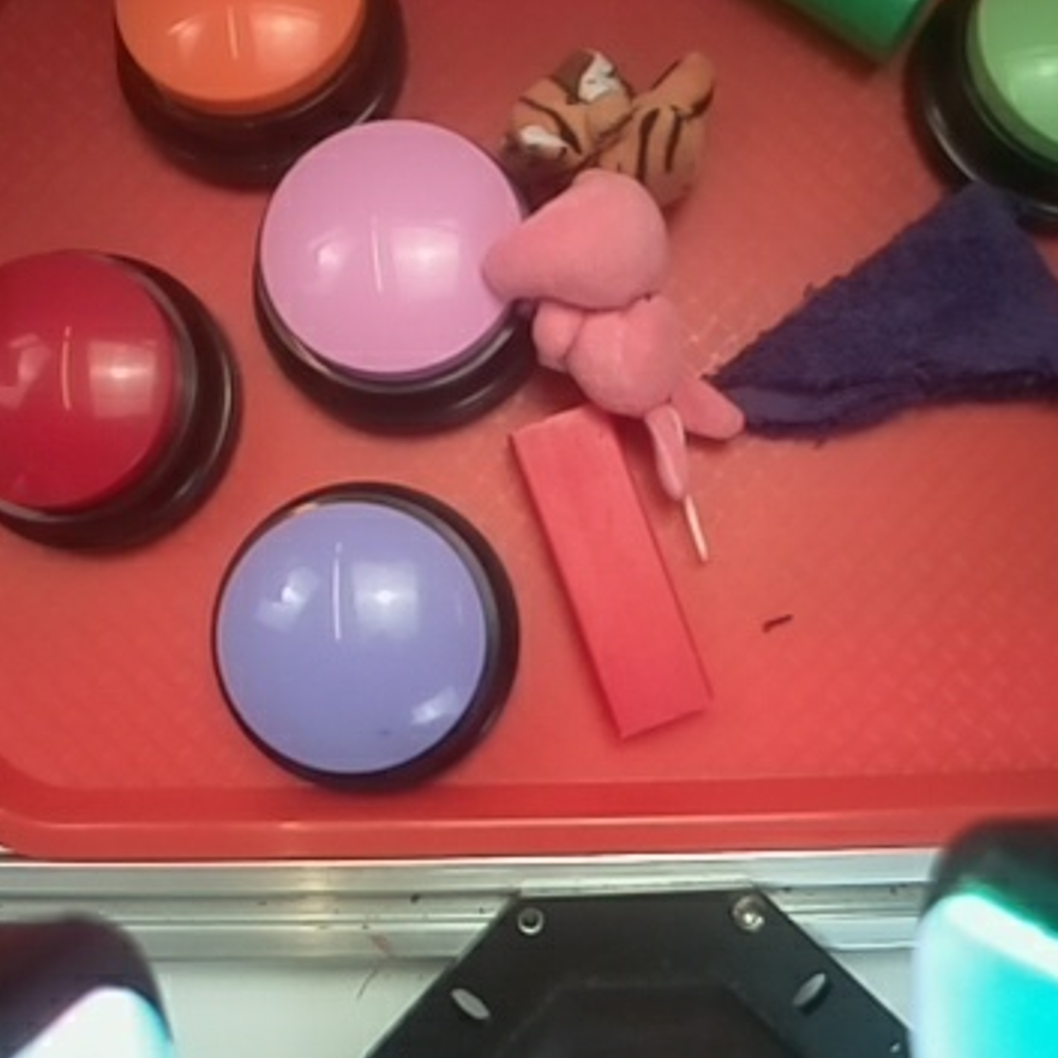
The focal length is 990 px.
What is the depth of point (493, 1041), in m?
0.249
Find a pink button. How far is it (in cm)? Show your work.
Pixel: (391, 259)
Edges: (386, 396), (393, 121)
Size in the image = √((393 - 386)² + (396 - 121)²) = 275 px
Actual size ≈ 7.4 cm
Depth = focal length × actual size / size in the image = 990 × 7.4 / 275 = 26.6 cm
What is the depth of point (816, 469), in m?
0.289
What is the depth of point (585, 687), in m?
0.283
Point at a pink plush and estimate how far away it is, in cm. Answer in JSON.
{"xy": [609, 313], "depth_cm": 25.2}
